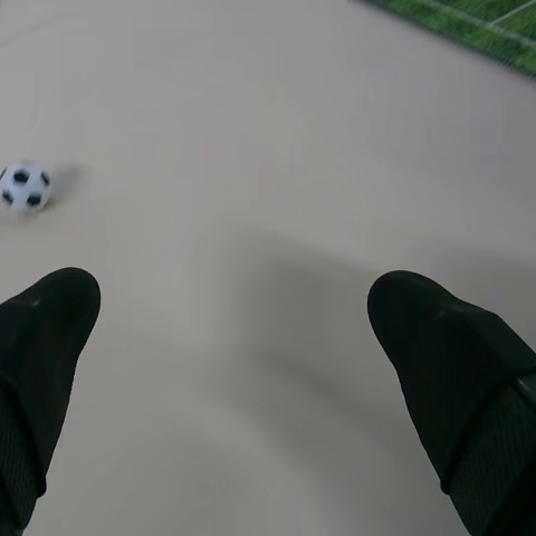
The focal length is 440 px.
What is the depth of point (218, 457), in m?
0.097
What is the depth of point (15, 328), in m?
0.069
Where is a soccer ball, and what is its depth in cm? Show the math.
Position in the image: (24, 181)
Opposite edges: (1, 191), (51, 182)
Apparent span = √((51 - 1)² + (191 - 182)²) = 51 px
Actual span ≈ 2.4 cm
Distance = focal length · actual span / apparent span = 440 · 2.4 / 51 = 20.7 cm
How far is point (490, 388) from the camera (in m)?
0.064
